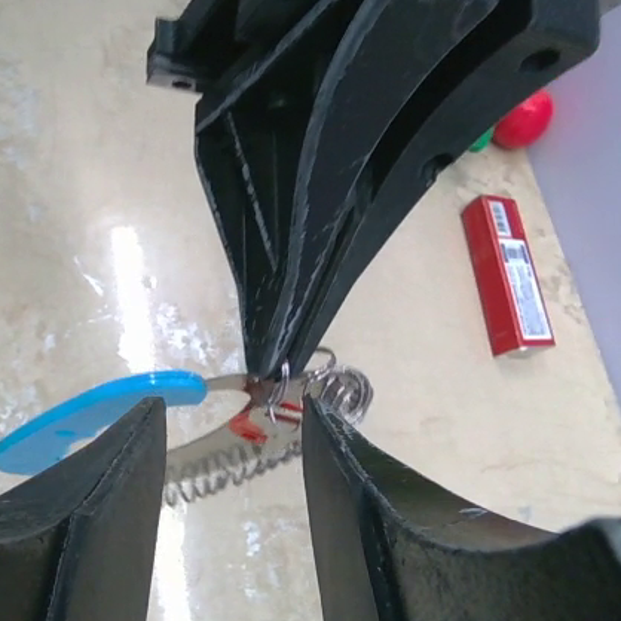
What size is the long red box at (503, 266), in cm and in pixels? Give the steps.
True size ~ 18.6 cm
Opposite edges: (486, 196), (524, 351)
Size in the image = sqrt((524 - 486)**2 + (351 - 196)**2) = 160 px
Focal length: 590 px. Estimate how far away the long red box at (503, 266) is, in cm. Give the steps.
Distance from the camera = focal length * true size / size in the image = 590 * 18.6 / 160 = 68.6 cm
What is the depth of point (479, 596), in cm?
4.7
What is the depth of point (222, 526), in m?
0.513
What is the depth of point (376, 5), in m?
0.105
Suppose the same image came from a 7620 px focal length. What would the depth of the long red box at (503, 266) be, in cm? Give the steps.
Distance from the camera = focal length * true size / size in the image = 7620 * 18.6 / 160 = 885.8 cm
